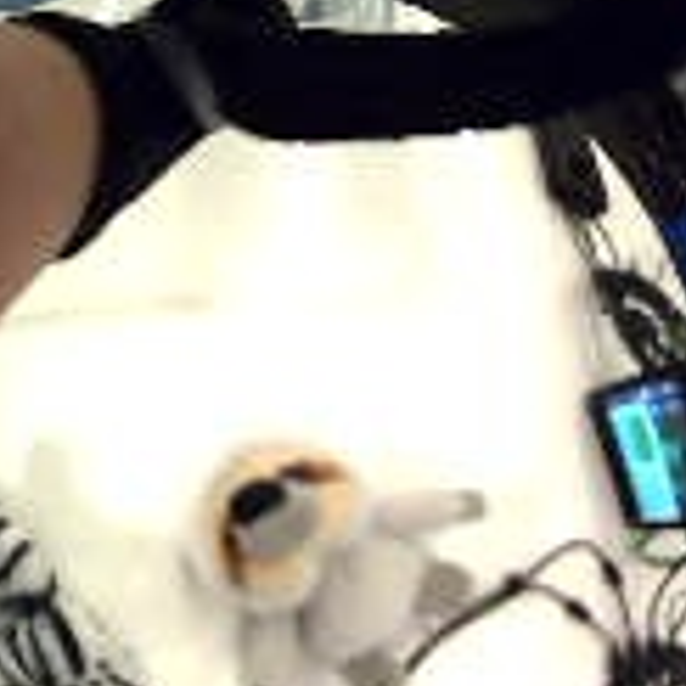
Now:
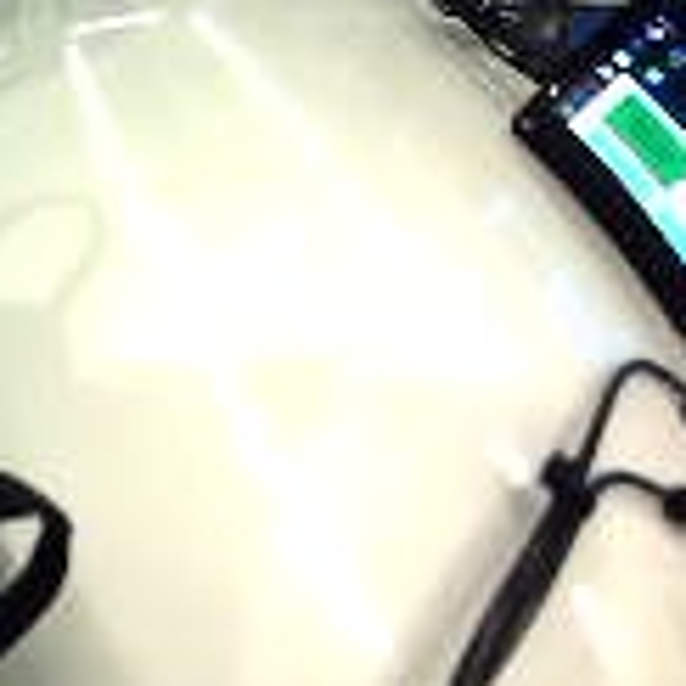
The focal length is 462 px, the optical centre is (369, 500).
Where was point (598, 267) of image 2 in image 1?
[589, 486]
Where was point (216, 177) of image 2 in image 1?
[436, 421]
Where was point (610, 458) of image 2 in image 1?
[543, 577]
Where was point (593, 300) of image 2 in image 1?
[575, 505]
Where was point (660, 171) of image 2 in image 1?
[640, 453]
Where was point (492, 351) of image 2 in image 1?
[513, 525]
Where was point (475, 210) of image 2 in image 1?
[536, 452]
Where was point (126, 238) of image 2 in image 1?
[400, 445]
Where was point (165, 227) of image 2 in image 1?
[414, 445]
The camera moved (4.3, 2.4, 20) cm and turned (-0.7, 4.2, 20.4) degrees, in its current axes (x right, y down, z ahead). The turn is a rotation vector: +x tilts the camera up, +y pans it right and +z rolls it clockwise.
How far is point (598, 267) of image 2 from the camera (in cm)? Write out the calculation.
Match in image 1: (589, 486)
Lens distortion: too large to triangulate
Depth by eye ≈ 16.0 cm
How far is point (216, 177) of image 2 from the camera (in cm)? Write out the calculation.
Match in image 1: (436, 421)
Lens distortion: too large to triangulate
Depth by eye ≈ 10.1 cm
